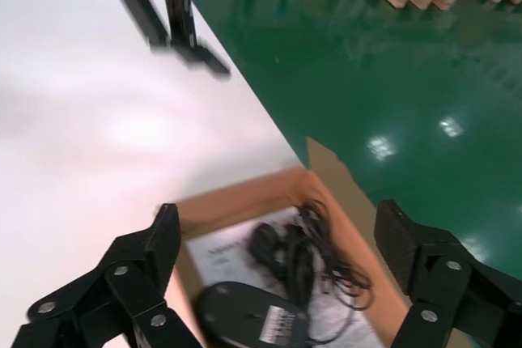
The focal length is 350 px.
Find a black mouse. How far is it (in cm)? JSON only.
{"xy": [254, 323], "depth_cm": 29.6}
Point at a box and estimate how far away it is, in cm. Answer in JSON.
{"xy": [233, 202], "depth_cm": 36.9}
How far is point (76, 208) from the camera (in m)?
0.339
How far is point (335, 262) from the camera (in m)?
0.397
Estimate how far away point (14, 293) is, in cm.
28.2
